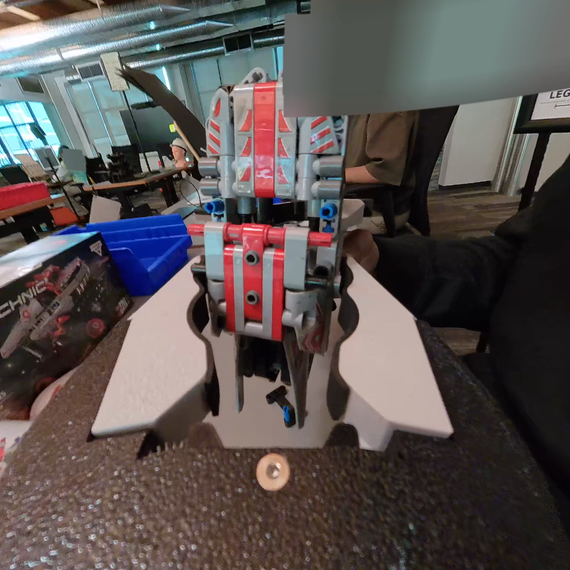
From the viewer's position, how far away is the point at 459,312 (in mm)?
328

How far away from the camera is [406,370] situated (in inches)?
2.98

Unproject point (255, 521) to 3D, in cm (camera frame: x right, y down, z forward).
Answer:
(-0.5, 3.8, 4.4)

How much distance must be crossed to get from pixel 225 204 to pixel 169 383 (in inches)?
2.83

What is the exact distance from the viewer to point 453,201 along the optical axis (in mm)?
3235

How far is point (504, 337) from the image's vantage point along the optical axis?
285 mm

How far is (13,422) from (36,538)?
31.5 centimetres

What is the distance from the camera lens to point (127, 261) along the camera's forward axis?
1.514ft

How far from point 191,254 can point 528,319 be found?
63.2 centimetres

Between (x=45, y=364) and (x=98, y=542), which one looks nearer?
(x=98, y=542)

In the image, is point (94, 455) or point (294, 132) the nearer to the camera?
point (94, 455)

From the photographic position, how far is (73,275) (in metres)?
0.35

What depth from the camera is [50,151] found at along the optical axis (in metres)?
3.85

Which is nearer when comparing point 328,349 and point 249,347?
point 249,347

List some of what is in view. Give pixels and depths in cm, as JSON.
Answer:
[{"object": "lego box", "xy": [29, 327], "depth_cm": 29.0}, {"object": "blue pin", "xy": [287, 414], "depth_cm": 24.8}]

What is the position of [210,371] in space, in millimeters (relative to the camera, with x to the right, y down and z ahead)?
(-21, 23, 73)

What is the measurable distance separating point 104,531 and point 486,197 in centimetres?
411.1

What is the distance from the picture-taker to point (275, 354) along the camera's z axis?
131mm
